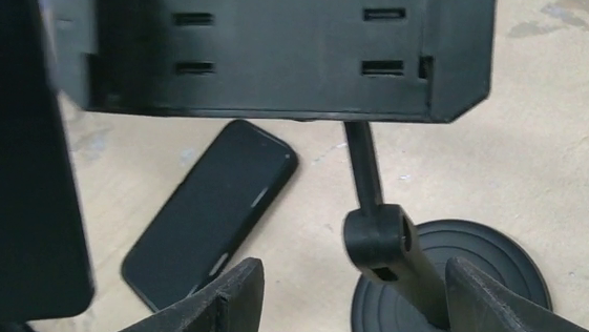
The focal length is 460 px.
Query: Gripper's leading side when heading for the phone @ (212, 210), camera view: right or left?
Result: left
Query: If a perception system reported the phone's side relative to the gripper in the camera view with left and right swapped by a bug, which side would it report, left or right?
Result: right
